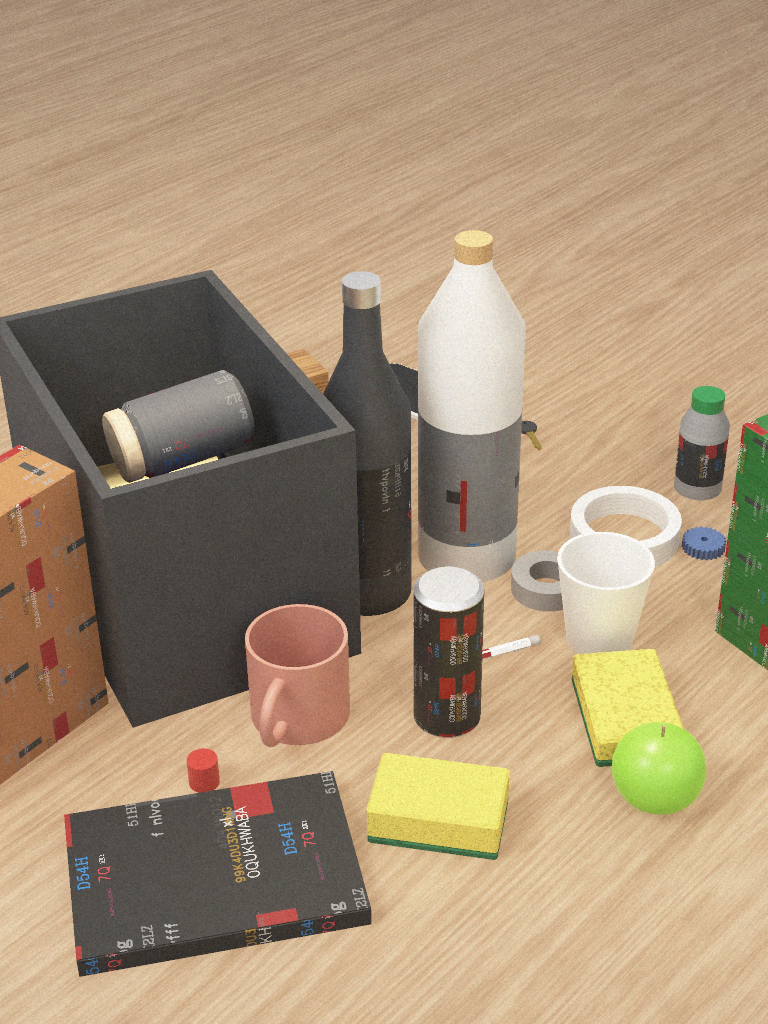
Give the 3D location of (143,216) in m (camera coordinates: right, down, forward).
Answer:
(-0.303, -0.372, 2.070)

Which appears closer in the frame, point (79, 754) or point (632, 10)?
point (79, 754)

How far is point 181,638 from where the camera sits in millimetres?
1274

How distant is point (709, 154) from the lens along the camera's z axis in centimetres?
220.8

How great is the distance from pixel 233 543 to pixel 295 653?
127 mm

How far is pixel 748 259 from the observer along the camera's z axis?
76.90 inches

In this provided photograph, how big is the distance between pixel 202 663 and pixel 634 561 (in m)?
0.36

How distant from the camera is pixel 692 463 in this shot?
60.10 inches

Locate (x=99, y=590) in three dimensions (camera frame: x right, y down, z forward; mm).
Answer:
(-220, 61, 1273)

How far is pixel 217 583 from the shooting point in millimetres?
1262

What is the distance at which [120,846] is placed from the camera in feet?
3.85

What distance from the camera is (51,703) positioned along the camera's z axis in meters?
1.26

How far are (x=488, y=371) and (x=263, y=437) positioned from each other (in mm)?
218

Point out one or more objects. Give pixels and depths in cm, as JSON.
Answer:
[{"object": "jar", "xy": [179, 426], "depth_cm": 132.5}, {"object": "can", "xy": [447, 651], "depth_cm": 123.0}]

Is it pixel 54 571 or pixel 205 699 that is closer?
pixel 54 571

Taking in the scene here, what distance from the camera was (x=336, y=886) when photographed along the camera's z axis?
1.14 metres

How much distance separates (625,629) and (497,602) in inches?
5.15

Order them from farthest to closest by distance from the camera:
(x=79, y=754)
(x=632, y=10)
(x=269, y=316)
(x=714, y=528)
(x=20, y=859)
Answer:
(x=632, y=10)
(x=269, y=316)
(x=714, y=528)
(x=79, y=754)
(x=20, y=859)
